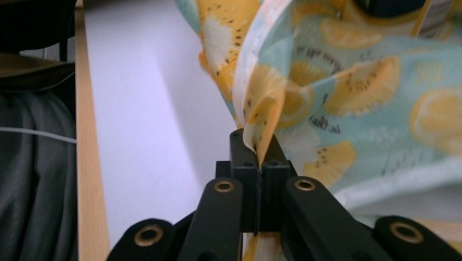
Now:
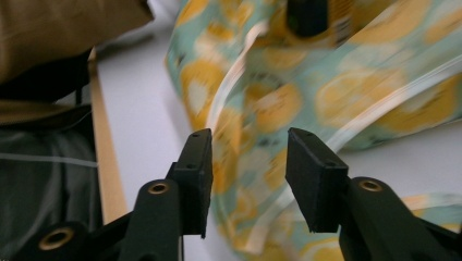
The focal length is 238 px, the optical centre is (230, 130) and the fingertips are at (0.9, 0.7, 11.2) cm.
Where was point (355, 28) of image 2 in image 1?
[450, 15]
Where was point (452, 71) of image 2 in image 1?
out of view
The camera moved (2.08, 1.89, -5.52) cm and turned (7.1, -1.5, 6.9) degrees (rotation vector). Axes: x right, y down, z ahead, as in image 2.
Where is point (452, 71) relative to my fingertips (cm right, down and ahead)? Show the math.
Match in image 1: out of view, so can't triangulate
Depth ~ 13.3 cm
Right of the camera = (x - centre x) * depth / focal length = (452 - 230) * 13.3 / 238 = 12.4 cm
Down from the camera = (y - centre y) * depth / focal length = (71 - 130) * 13.3 / 238 = -3.3 cm
Offset = (right, down, depth) - fingertips = (12.4, -3.3, 13.3) - (0.9, 0.7, 11.2) = (11.5, -4.0, 2.1) cm
Between the fingers? no
